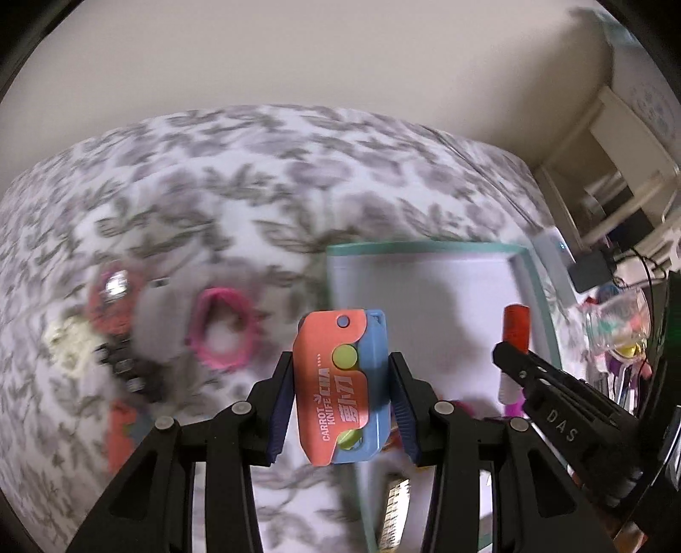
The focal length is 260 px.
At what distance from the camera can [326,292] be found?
21.6cm

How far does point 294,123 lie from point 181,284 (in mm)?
247

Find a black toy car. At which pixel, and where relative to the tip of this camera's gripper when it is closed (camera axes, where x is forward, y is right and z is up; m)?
(127, 370), offset (0.007, -0.154, -0.022)

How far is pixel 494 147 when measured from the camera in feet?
1.192

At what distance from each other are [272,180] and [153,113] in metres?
0.296

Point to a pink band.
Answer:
(221,332)

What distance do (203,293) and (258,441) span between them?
0.165 meters

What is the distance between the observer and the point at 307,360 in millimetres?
102

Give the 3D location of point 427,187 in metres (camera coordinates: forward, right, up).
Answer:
(0.282, 0.105, 0.125)

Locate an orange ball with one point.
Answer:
(113, 297)

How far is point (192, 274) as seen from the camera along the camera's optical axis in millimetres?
202

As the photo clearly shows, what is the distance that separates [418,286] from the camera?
0.750ft

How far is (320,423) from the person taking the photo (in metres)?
0.096

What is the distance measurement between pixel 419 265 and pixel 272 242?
5.34 inches

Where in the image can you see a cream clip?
(70,340)

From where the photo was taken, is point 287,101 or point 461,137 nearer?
point 287,101

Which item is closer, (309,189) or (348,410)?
(348,410)

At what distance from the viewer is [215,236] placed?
21.7cm

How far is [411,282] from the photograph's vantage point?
0.751ft

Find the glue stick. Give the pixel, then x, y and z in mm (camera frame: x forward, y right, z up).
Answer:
(515, 325), at (159, 129, -24)

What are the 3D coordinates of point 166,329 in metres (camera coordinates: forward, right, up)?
(0.167, -0.132, -0.029)

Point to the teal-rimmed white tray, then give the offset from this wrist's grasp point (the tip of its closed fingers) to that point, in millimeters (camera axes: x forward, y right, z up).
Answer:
(425, 248), offset (91, 77, 74)

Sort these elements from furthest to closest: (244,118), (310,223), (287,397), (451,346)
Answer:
1. (244,118)
2. (310,223)
3. (451,346)
4. (287,397)
